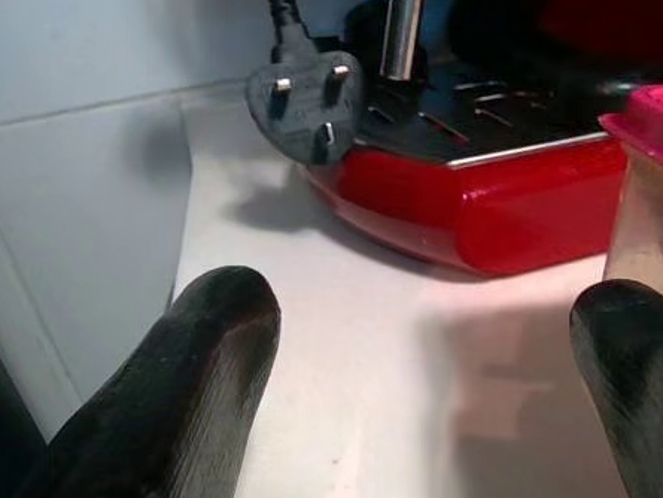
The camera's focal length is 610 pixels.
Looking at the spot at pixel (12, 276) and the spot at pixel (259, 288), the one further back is the spot at pixel (12, 276).
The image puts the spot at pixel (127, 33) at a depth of 39.5 cm.
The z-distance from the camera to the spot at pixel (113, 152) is 42.5 cm.
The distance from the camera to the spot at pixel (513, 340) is 18.9 cm.
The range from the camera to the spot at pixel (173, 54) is 40.4 cm.
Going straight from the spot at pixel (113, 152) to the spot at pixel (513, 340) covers 33.0 cm.
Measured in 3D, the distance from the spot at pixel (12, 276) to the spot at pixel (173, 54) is 20.0 cm.
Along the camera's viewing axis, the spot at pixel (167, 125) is 42.3 cm out.
